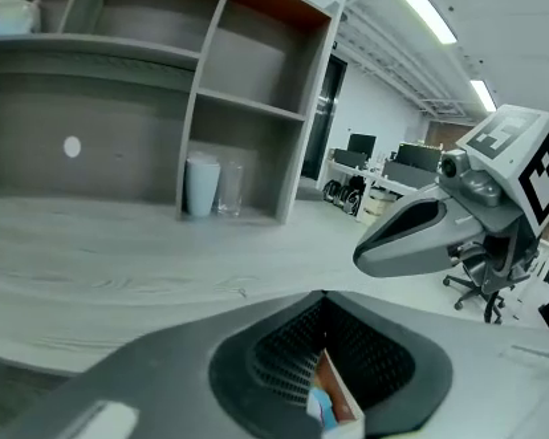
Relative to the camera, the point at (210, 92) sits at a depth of 14.1 in.
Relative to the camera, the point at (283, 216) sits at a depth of 21.6 in.
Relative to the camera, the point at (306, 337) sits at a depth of 3.7 in.
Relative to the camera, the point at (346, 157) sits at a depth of 120.7 in.
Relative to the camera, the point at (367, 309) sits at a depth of 3.1 in.
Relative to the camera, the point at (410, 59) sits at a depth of 80.8 in.
